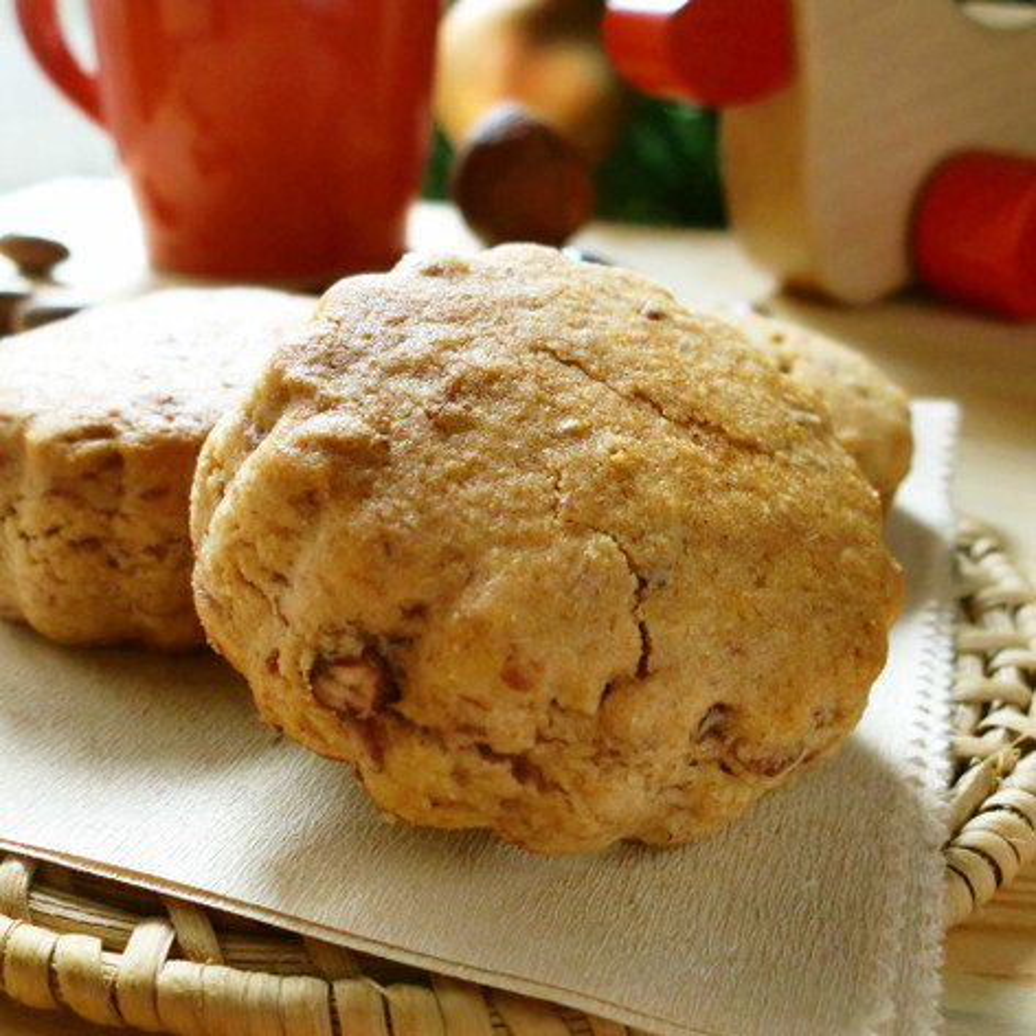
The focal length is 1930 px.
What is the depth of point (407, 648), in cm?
17.9
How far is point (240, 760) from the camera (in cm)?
19.9
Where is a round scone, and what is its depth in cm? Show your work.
Position in the image: (541, 556)
Edge pixels: (205, 451), (883, 661)
Apparent size = √((883 − 205)² + (661 − 451)²) = 710 px
Real size ≈ 6.8 cm
Depth = focal length × real size ÷ apparent size = 1930 × 6.8 ÷ 710 = 18.5 cm
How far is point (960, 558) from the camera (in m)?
0.239
